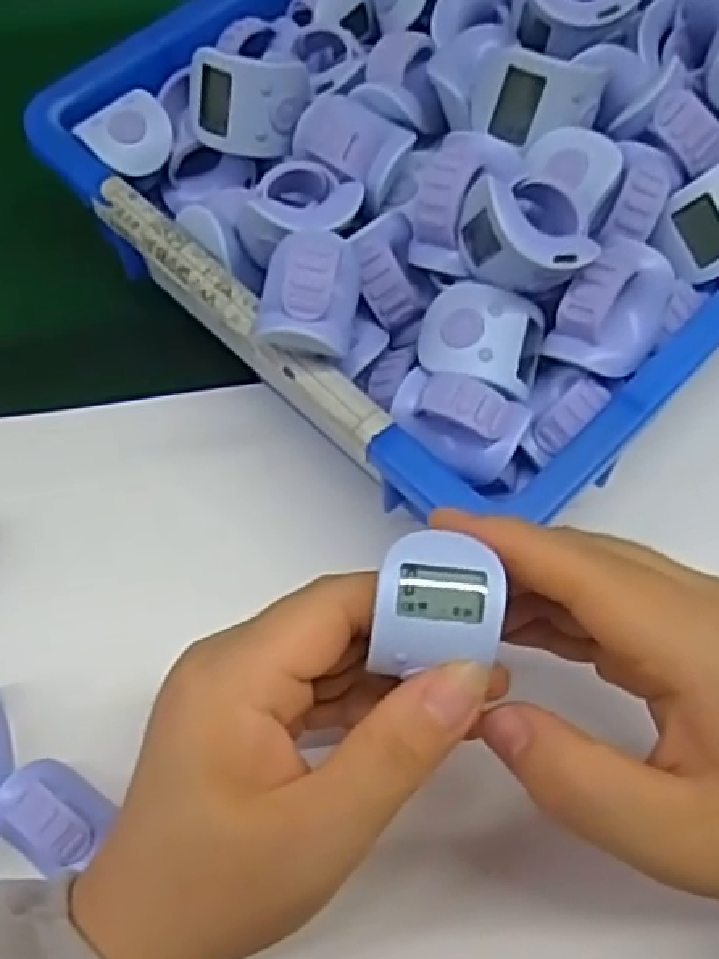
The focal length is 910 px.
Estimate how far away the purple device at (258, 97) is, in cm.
32.1
